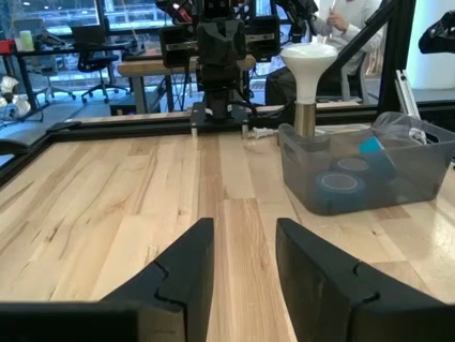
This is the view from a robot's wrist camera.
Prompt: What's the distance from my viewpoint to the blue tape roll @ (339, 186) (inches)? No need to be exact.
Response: 16 in

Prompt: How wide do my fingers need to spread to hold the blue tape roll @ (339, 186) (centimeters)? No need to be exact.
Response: 6 cm

